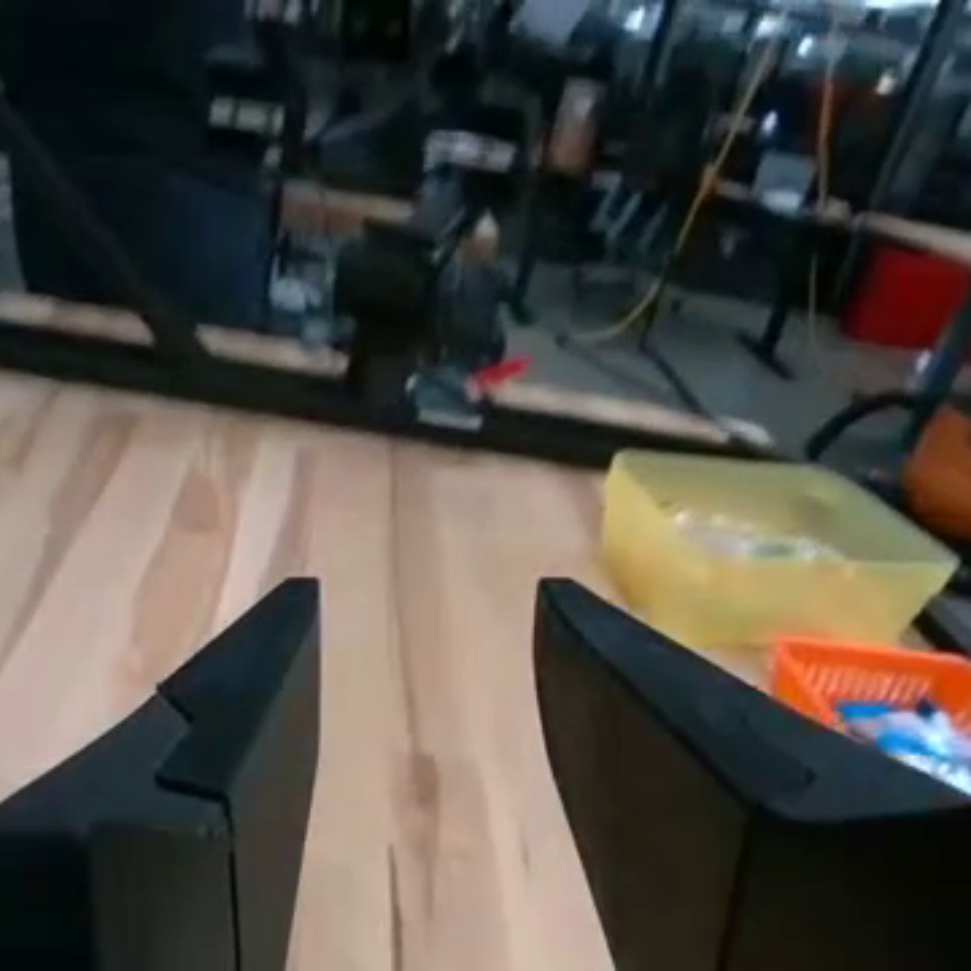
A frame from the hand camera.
You're trying to reach the orange basket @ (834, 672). Move left or right?
a) left b) right
b) right

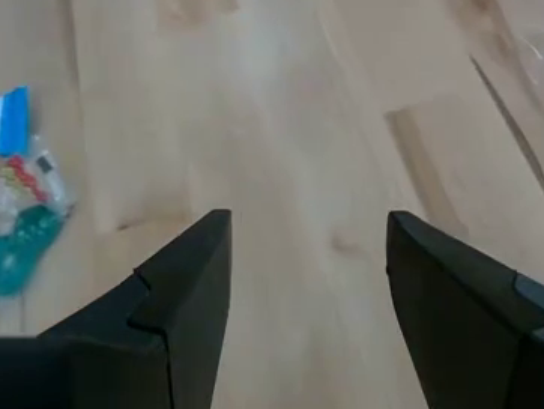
You're trying to reach the teal sweet. Move left or right?
a) left b) right
a) left

